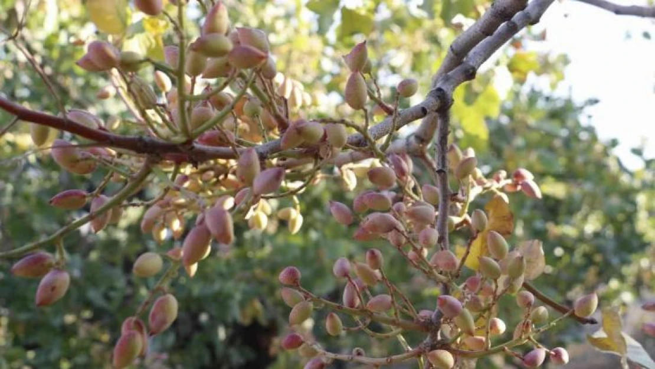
the red-tinged pistachio at (33, 265) observed depth (meters) = 0.594
the surface at (219, 65) z distance from camera (meters) = 0.604
viewer distance to the leaf at (533, 258) (meters) = 0.679
the surface at (217, 48) / the leaf at (533, 258) distance (meters) = 0.241
viewer distance to the surface at (217, 48) (meters) = 0.545
